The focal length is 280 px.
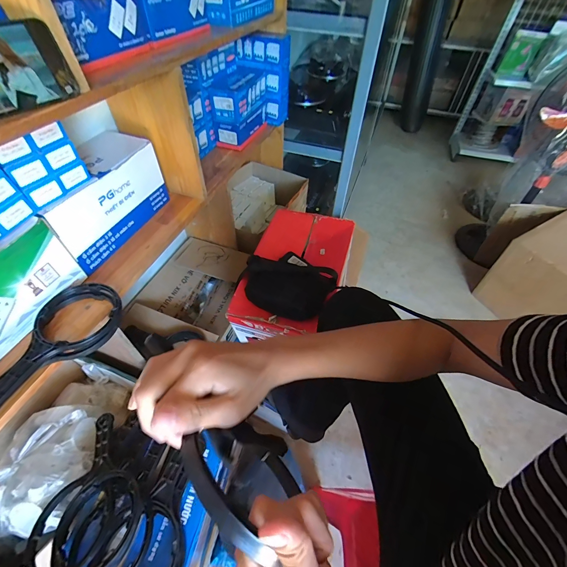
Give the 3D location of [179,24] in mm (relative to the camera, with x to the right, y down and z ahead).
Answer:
(-218, -540, 593)

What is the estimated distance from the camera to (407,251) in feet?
5.350

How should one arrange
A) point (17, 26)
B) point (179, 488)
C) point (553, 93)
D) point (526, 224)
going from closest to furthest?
1. point (17, 26)
2. point (179, 488)
3. point (553, 93)
4. point (526, 224)

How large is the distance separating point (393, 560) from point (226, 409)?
1.226 feet

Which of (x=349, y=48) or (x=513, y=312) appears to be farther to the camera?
(x=349, y=48)

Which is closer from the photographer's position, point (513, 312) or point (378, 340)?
point (378, 340)

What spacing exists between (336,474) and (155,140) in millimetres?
1099

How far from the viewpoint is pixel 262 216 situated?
1253 millimetres

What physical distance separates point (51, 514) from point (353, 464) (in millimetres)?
804

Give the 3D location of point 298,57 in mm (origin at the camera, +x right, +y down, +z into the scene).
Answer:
(82, -1254, 1575)

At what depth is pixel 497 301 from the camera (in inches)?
49.07

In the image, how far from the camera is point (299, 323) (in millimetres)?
615

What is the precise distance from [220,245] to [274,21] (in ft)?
2.433

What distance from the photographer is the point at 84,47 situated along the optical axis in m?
0.427

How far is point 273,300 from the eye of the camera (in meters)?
0.631

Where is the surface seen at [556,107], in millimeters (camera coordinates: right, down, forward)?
(1045, -674, 1085)

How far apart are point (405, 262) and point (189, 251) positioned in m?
1.151

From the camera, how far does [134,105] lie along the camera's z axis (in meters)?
0.617

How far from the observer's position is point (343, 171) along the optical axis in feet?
4.056

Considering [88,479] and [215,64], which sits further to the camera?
[215,64]

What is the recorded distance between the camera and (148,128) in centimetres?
64.5

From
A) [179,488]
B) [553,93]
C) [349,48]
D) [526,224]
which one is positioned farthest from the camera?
[349,48]

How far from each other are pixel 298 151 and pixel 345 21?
45.5cm
